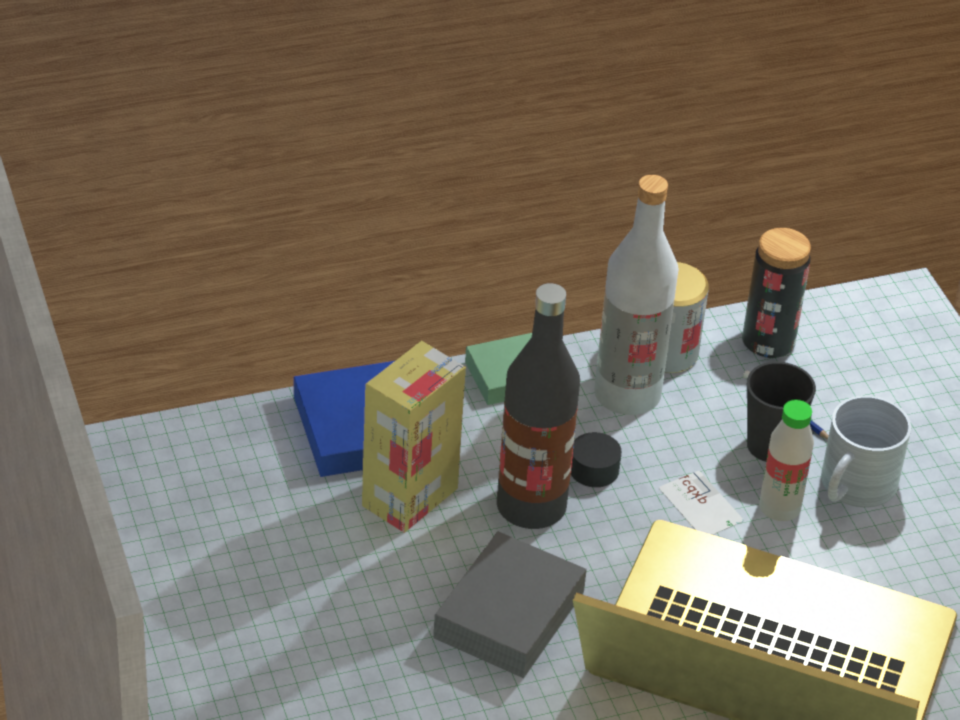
What depth does the camera see the box seen at (412, 435) at?
a: 469 cm
b: 154 cm
c: 88 cm
d: 268 cm
d
What depth does the camera see the spot at (184, 550) at?
a: 274 cm
b: 137 cm
a
What depth does the camera see the jar seen at (776, 292) at?
a: 533 cm
b: 969 cm
c: 293 cm
d: 161 cm
c
